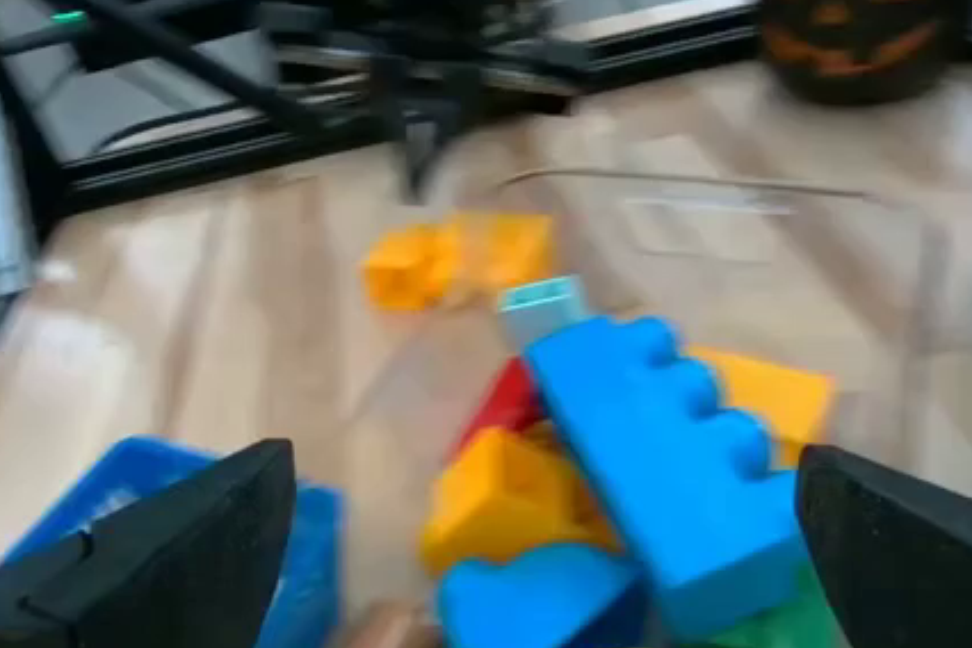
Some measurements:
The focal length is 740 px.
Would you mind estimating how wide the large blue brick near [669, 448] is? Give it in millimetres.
58 millimeters
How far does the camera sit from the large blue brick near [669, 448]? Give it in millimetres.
243 millimeters
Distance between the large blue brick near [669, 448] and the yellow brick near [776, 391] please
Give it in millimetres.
78 millimeters
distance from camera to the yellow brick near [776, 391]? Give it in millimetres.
294 millimeters
